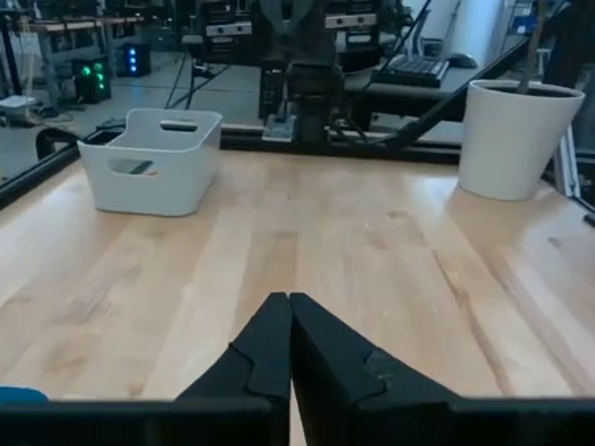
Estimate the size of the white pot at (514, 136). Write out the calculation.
True span ≈ 15.7 cm
Opposite edges: (509, 200), (527, 83)
Span in pixels = sqrt((527 - 509)^2 + (200 - 83)^2) = 118 px
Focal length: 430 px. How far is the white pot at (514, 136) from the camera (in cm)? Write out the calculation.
Depth = focal length * true span / span in pixels = 430 * 15.7 / 118 = 57.2 cm
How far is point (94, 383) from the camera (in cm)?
28.6
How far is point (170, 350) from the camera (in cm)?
31.6
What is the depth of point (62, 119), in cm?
402.1
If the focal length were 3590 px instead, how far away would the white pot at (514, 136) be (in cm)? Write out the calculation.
Depth = focal length * true span / span in pixels = 3590 * 15.7 / 118 = 477.7 cm
